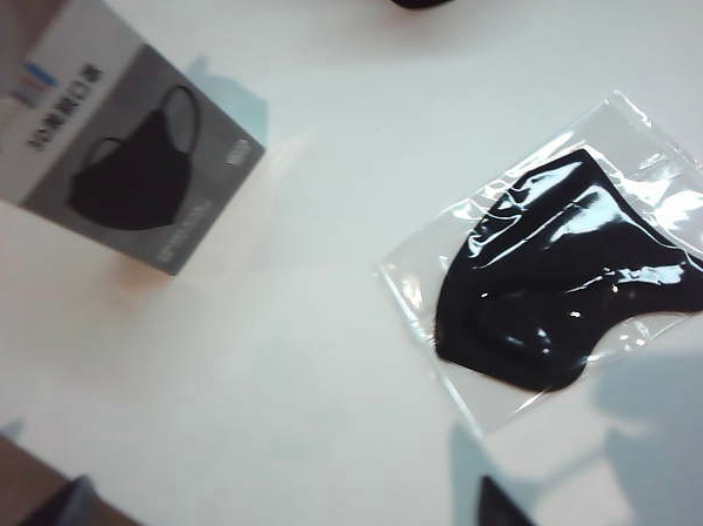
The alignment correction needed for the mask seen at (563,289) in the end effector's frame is 4.7 inches right and 2.4 inches down.
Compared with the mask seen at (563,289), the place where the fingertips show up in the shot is lower.
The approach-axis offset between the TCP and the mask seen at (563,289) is 6.5 inches.
